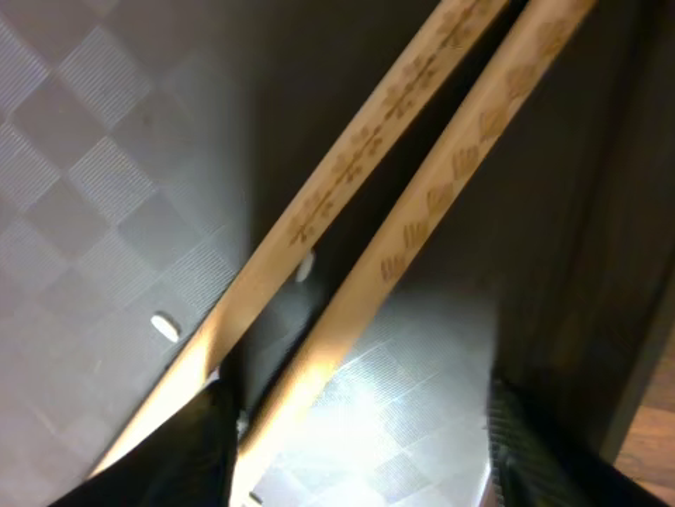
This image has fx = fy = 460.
3D distance between pixel x=82, y=375 and pixel x=116, y=97:
2.4 inches
pixel x=131, y=155 distance to camera:
3.3 inches
distance camera to pixel x=525, y=320:
3.4 inches
distance between pixel x=613, y=224 and pixel x=439, y=42:
1.8 inches
point-to-point distance pixel x=131, y=155–pixel x=525, y=320:
3.1 inches
pixel x=439, y=42 depth value:
2.7 inches
camera range to pixel x=613, y=224:
3.1 inches
pixel x=82, y=375 observed depth:
4.1 inches
